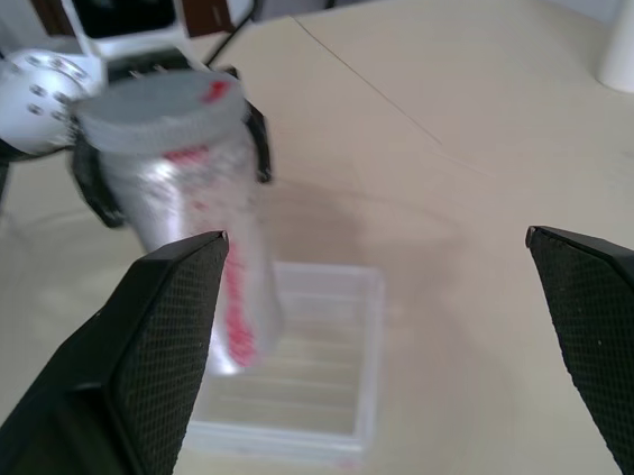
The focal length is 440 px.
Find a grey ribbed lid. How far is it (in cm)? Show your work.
Pixel: (174, 110)
Edges: (83, 127), (244, 98)
Apparent span = √((244 − 83)² + (127 − 98)²) = 164 px
Physical span ≈ 5.0 cm
Distance = focal length × physical span ÷ apparent span = 440 × 5.0 ÷ 164 = 13.4 cm
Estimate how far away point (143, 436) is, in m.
0.061
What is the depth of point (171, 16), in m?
0.201
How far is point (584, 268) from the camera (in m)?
0.080
